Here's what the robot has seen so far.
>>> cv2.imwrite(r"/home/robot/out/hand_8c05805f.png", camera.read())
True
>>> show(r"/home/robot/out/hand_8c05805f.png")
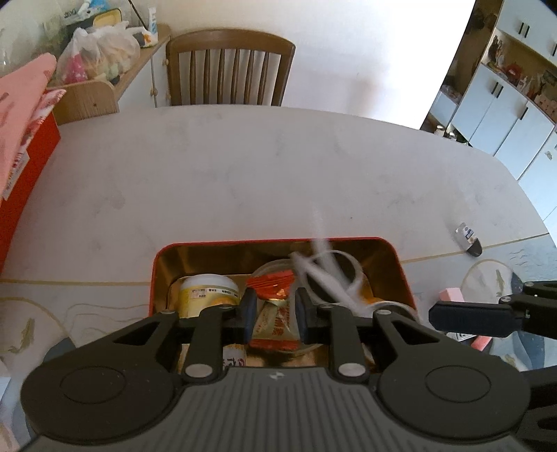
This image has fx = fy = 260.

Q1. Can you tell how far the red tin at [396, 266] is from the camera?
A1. 0.19 m

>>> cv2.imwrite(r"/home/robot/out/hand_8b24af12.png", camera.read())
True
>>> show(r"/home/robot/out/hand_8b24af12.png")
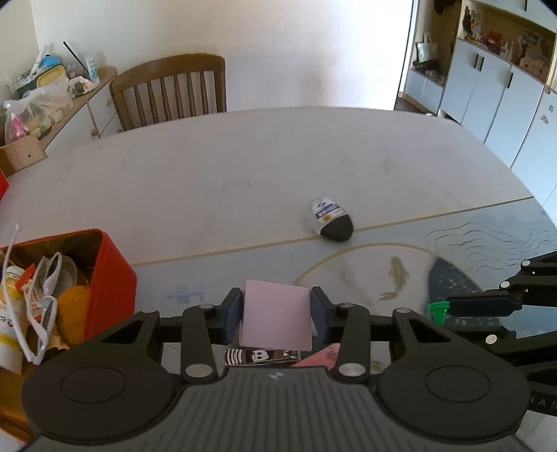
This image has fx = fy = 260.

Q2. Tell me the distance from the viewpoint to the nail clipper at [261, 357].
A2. 0.17 m

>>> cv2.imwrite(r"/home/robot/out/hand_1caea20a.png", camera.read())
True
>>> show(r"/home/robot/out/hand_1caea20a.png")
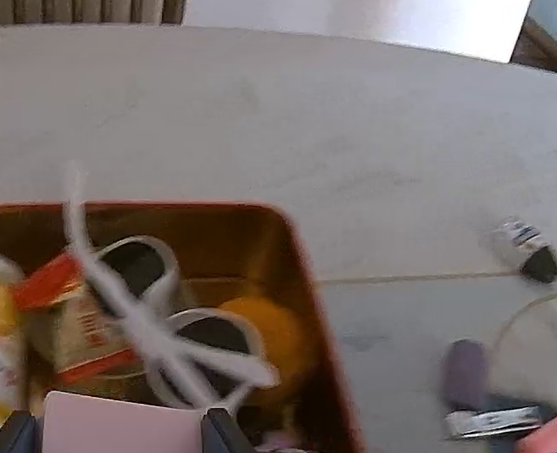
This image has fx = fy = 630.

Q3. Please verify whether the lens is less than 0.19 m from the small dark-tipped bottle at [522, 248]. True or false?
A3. False

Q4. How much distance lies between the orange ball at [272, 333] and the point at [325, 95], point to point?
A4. 0.30 m

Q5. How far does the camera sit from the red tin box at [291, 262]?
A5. 0.29 m

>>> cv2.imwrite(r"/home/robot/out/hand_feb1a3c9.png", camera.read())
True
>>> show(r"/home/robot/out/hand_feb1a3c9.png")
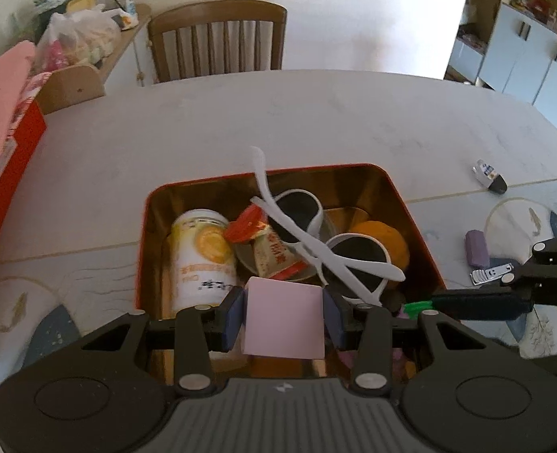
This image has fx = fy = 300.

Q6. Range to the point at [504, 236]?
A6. 0.26 m

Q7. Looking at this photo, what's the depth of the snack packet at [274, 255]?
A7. 0.20 m

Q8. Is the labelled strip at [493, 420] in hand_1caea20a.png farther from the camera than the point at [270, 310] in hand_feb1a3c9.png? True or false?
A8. True

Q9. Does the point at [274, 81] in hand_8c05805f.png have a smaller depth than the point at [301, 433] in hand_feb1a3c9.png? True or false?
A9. False

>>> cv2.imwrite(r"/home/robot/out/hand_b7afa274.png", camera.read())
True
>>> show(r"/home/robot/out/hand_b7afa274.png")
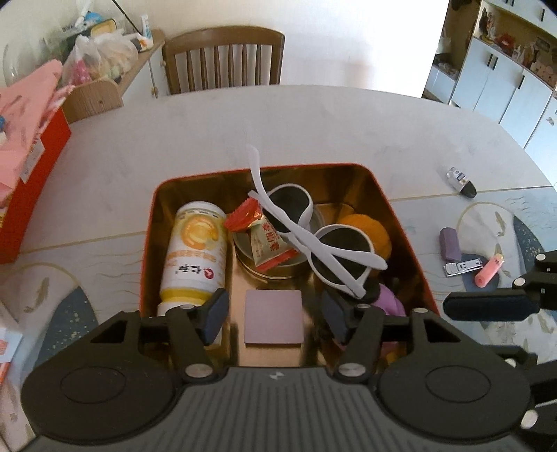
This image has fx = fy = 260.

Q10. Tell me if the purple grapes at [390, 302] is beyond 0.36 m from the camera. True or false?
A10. False

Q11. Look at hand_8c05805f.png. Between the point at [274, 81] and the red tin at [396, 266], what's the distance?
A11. 0.91 m

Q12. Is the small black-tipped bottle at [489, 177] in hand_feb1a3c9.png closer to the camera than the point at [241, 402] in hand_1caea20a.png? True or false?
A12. False

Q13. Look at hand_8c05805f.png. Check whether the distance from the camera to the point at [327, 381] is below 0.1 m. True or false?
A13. True

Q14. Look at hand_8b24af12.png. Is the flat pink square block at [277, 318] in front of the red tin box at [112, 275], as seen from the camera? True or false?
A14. True

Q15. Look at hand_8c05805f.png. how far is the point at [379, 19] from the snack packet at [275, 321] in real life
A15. 1.17 m

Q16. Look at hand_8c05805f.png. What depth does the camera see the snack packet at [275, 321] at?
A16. 0.14 m

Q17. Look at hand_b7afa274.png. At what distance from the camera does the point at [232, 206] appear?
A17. 0.23 m

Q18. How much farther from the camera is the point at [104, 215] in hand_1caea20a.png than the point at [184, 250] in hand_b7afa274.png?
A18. 0.11 m

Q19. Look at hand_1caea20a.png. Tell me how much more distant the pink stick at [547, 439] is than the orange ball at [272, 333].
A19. 0.05 m

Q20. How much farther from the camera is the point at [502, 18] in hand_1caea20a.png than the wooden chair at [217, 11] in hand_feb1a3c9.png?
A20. 0.64 m

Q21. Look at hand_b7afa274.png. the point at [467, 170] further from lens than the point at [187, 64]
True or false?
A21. False

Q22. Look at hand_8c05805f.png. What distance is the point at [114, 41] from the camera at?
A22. 0.35 m

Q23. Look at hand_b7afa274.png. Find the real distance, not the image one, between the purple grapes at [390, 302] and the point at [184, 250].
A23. 0.14 m

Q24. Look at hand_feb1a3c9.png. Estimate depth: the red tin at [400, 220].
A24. 0.20 m

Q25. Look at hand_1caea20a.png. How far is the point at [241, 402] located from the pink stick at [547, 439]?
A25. 0.18 m

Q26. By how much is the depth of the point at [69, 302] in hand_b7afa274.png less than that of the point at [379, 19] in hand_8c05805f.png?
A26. 0.54 m

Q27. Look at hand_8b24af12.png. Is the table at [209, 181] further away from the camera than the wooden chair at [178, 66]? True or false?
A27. False

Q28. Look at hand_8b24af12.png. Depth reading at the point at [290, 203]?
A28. 0.28 m

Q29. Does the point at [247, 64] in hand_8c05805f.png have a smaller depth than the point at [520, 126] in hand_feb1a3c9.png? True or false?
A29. False

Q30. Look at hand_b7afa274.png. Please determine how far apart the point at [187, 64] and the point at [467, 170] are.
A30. 0.96 m

